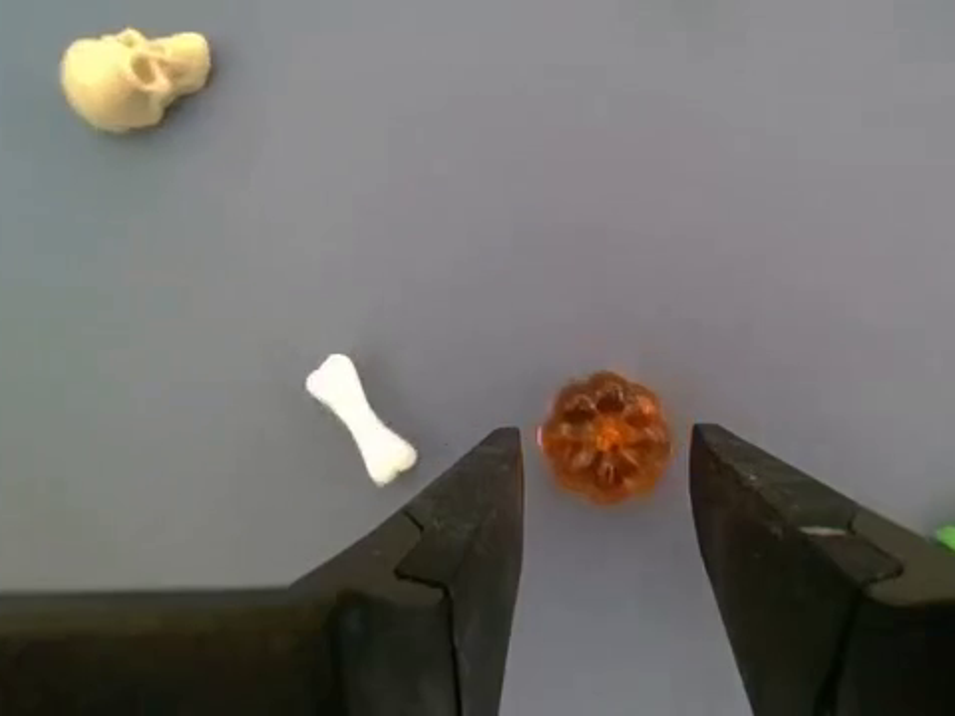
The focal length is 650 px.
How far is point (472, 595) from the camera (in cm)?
6.4
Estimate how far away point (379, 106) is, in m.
0.122
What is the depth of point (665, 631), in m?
0.123
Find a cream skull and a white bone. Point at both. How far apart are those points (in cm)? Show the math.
Cream skull: at (134, 78), depth: about 11.2 cm
White bone: at (363, 416), depth: about 12.0 cm
Offset in the image plane: about 7.1 cm
Depth offset = 12.0 - 11.2 = 0.8 cm
Total distance = sqrt(offset in the image plane^2 + depth offset^2) = sqrt(7.1^2 + 0.8^2) = 7.1 cm
